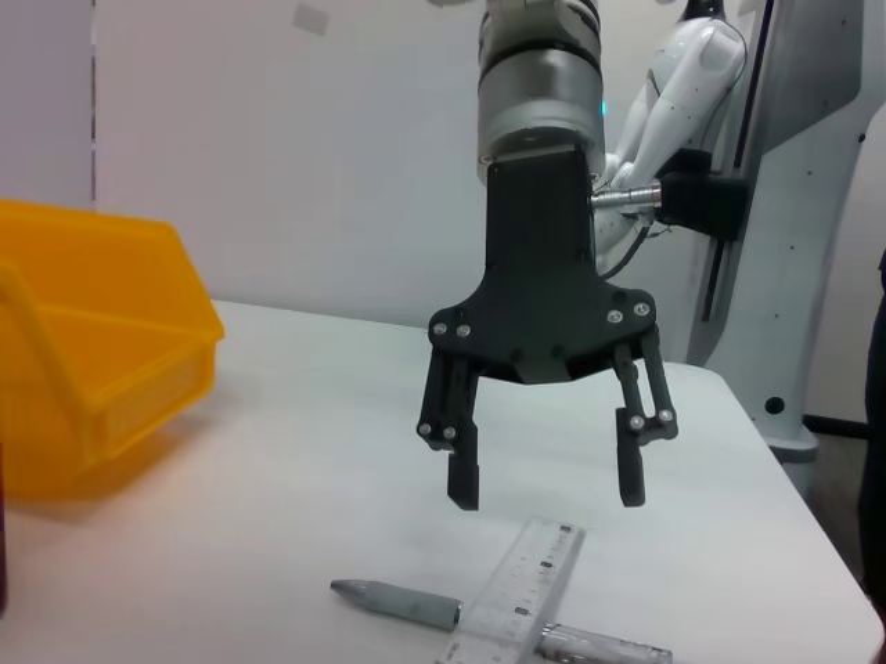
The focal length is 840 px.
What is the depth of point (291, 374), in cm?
63.0
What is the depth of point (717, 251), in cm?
199.2
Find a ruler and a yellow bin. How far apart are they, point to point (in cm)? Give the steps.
Ruler: pixel (500, 630), depth ≈ 33.1 cm
Yellow bin: pixel (112, 331), depth ≈ 50.4 cm
Gap in the image plane ≈ 24.6 cm
Depth gap = 50.4 - 33.1 = 17.3 cm
Distance = √(gap in the image plane² + depth gap²) = √(24.6² + 17.3²) = 30.1 cm
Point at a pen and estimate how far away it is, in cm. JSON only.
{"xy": [564, 643], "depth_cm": 33.3}
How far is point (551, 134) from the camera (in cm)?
34.3
